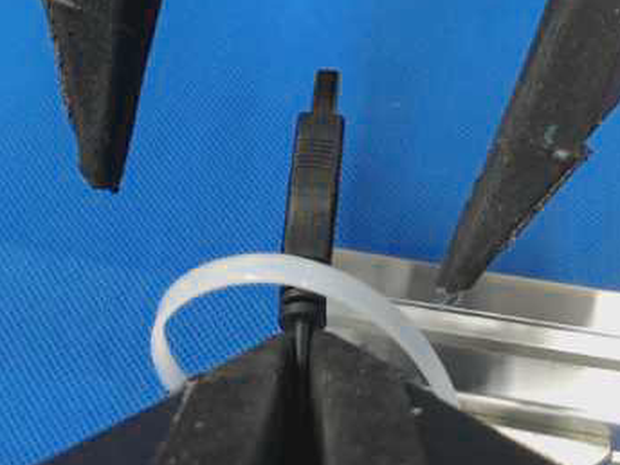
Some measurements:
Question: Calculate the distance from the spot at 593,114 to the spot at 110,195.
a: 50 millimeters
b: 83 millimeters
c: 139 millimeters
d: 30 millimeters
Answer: c

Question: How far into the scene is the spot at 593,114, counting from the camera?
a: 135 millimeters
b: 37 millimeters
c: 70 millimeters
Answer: a

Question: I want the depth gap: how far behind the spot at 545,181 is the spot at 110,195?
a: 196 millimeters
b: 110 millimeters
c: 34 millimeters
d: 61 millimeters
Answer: b

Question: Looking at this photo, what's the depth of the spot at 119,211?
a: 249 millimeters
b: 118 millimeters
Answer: a

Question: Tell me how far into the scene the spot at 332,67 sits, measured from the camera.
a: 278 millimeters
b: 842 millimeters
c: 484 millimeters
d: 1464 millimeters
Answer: a

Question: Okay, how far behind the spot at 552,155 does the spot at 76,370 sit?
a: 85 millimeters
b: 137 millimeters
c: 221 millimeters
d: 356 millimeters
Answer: a

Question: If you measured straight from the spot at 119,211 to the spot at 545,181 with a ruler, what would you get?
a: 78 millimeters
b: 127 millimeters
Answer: b

